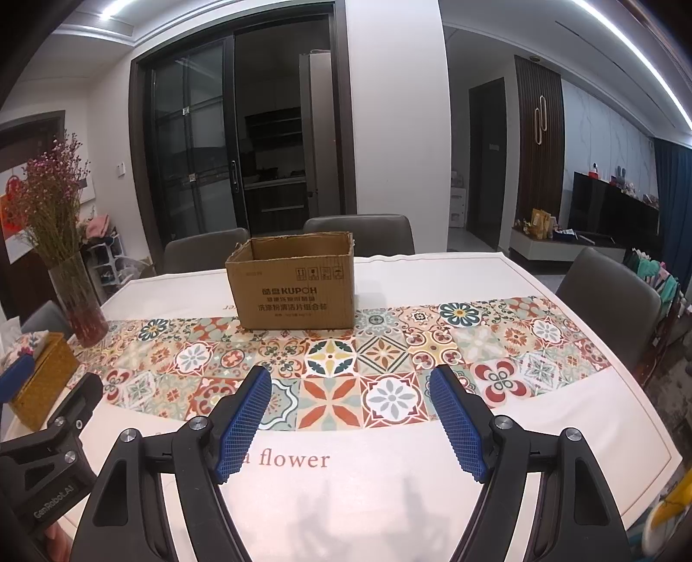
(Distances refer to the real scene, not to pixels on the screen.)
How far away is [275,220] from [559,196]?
362.7 cm

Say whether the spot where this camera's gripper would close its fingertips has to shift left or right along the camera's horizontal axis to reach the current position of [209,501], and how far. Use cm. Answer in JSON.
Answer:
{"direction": "left", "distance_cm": 3.6}

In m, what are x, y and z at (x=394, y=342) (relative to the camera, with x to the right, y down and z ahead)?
(0.081, 0.080, 0.476)

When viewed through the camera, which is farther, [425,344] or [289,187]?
[289,187]

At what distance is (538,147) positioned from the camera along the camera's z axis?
6.151 feet

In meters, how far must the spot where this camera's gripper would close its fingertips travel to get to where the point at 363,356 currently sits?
0.325

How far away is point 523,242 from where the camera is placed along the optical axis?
2183mm

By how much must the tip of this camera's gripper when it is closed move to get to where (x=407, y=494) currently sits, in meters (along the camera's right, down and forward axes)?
(0.064, 0.187, 0.108)

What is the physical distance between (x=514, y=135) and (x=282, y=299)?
2889 millimetres

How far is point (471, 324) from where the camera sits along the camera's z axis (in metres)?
0.502

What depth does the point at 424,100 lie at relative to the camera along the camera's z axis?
3.940 feet

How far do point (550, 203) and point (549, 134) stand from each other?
786mm

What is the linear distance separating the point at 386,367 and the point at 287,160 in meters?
3.692

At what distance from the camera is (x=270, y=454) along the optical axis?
0.952 ft

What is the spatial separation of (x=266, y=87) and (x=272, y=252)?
3498mm

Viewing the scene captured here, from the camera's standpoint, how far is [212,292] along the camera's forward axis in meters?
0.680

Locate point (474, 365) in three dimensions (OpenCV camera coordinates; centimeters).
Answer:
(20.9, 11.4, 40.4)

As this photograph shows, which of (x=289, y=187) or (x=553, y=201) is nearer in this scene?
(x=553, y=201)

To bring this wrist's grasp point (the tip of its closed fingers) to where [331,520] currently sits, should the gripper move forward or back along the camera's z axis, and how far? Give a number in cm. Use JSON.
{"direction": "forward", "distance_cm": 8.6}

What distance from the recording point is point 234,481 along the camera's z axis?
25.0 cm

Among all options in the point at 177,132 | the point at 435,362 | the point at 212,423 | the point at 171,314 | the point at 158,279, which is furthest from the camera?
the point at 177,132

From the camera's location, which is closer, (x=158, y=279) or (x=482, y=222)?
(x=158, y=279)

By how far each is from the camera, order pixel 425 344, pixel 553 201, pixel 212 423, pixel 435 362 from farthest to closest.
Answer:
pixel 553 201 → pixel 425 344 → pixel 435 362 → pixel 212 423

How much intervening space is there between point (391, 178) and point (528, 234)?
163.1 centimetres

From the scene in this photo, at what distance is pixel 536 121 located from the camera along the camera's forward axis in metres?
1.695

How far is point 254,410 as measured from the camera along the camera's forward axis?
0.097 meters

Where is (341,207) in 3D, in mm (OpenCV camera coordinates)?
(-54, -590, 1677)
